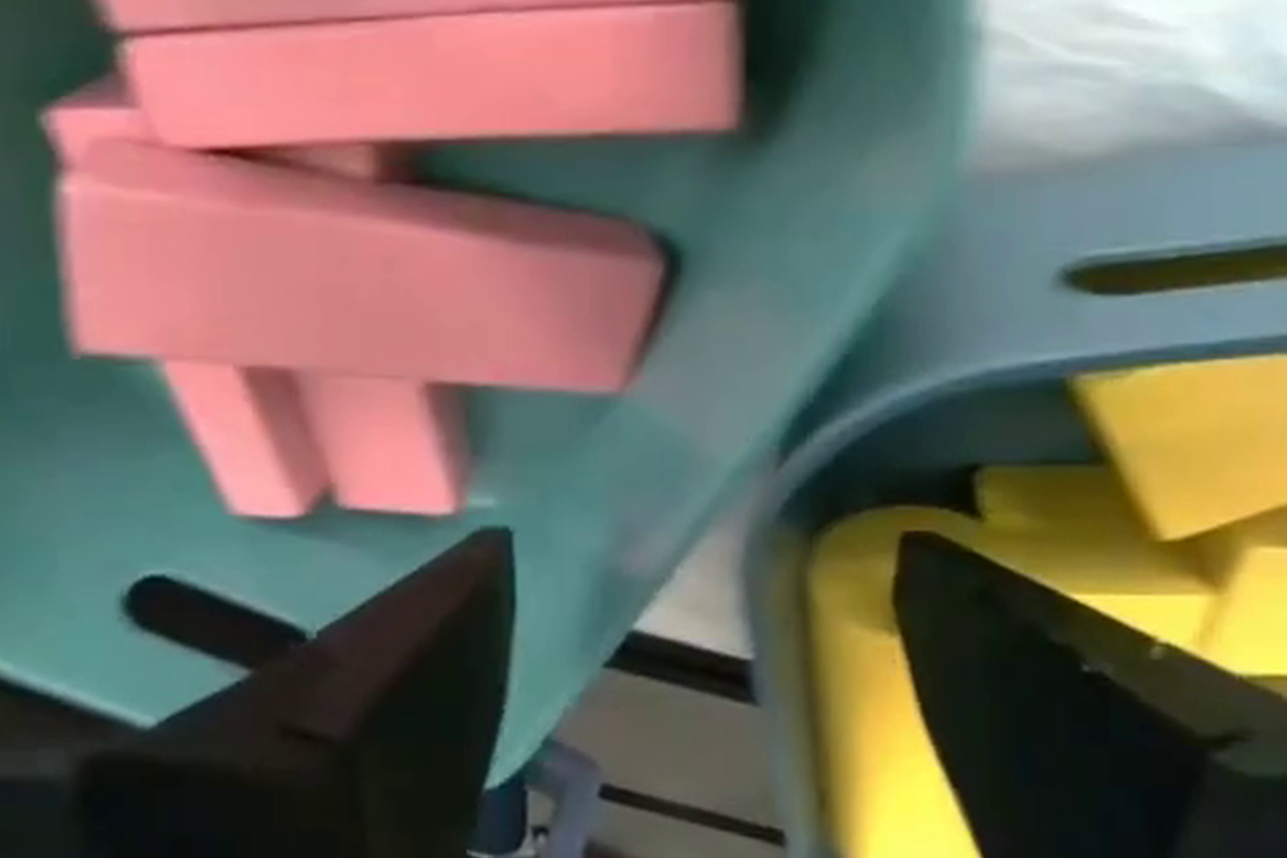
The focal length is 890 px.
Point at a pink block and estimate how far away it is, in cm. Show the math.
Pixel: (604, 68)
Edge pixels: (134, 89), (739, 65)
Span in the image = sqrt((739 - 134)^2 + (89 - 65)^2) = 605 px
Actual span ≈ 7.1 cm
Depth = focal length * actual span / span in the image = 890 * 7.1 / 605 = 10.4 cm
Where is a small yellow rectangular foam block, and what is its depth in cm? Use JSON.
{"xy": [1237, 435], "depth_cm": 10.8}
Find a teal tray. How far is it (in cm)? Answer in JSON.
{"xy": [28, 497], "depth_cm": 13.1}
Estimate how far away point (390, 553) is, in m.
0.157
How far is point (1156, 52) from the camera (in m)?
0.115
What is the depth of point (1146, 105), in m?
0.119
